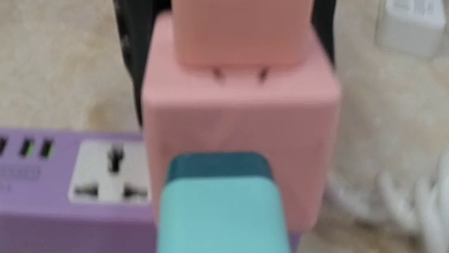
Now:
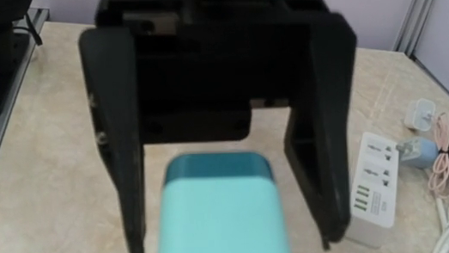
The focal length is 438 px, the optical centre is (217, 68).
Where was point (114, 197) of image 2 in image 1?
[91, 22]
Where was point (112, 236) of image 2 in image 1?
[86, 56]
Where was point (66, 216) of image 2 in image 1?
[30, 43]
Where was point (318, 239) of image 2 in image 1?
[353, 51]
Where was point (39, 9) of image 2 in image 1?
out of view
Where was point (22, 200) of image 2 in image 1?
out of view
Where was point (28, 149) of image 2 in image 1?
out of view
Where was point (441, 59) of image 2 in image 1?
out of view
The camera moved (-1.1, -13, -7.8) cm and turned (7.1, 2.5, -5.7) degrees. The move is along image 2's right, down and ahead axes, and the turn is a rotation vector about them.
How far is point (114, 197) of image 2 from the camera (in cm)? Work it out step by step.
Same point in image 1: (91, 22)
Lens distortion: too large to triangulate
Depth by eye ≈ 40.9 cm
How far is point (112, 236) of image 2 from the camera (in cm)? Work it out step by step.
Same point in image 1: (86, 56)
Lens distortion: too large to triangulate
Depth by eye ≈ 36.8 cm
